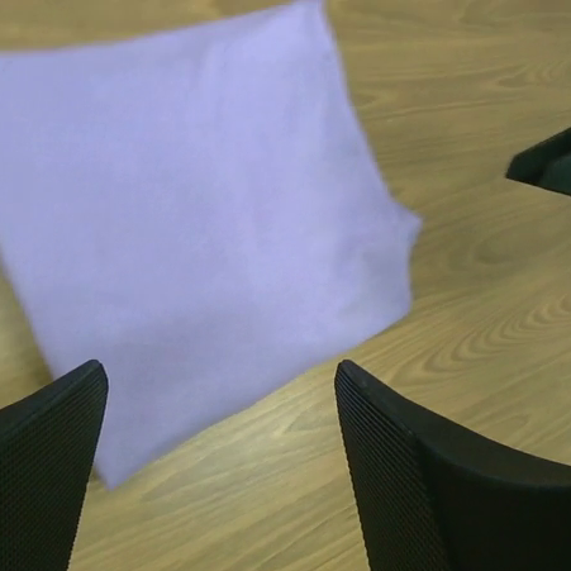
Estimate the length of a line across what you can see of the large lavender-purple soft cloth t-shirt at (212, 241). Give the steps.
Real size ≈ 22.7 cm
Endpoints: (112, 43), (284, 383)
Size in pixels = √((284 - 112)² + (383 - 43)²) = 381 px
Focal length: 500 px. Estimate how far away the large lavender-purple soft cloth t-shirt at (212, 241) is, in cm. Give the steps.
Distance from the camera = focal length × real size / size in pixels = 500 × 22.7 / 381 = 29.8 cm
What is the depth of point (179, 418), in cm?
27.2
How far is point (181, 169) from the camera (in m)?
0.299
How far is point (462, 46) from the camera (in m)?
0.427
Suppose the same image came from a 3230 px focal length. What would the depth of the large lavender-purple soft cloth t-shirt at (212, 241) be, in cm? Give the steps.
Distance from the camera = focal length × real size / size in pixels = 3230 × 22.7 / 381 = 192.4 cm
